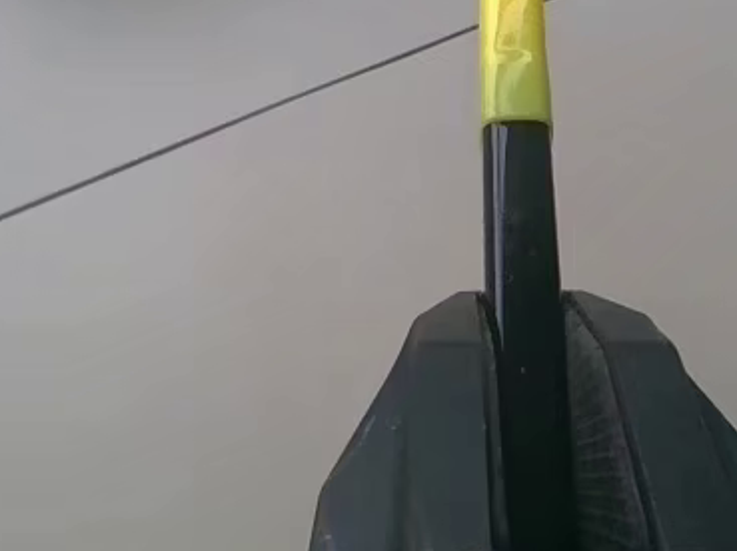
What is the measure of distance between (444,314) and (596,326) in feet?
0.059

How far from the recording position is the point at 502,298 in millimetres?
90

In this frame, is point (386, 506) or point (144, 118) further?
point (144, 118)

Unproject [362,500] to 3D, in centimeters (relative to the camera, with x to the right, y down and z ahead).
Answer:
(0.0, 1.8, 6.5)

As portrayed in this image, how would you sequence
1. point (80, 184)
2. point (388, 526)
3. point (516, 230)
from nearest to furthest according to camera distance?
point (388, 526) < point (516, 230) < point (80, 184)

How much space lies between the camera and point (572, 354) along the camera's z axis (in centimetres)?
8.6

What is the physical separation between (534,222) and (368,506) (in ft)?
0.144

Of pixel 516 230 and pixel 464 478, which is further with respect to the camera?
pixel 516 230

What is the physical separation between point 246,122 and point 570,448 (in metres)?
0.147

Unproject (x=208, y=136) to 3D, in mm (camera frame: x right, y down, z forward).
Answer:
(-40, -35, 203)

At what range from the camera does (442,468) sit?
6.5cm

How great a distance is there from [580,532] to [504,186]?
0.141ft

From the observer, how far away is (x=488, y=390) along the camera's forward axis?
0.236 feet

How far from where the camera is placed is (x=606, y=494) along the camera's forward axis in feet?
0.226

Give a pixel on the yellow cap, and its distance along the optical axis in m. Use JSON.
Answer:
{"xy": [514, 66], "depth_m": 0.104}

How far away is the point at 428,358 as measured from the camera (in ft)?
0.248

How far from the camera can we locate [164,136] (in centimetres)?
20.3

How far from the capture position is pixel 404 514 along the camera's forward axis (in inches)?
2.45

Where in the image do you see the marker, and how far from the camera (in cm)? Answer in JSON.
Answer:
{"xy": [522, 234], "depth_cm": 9.4}
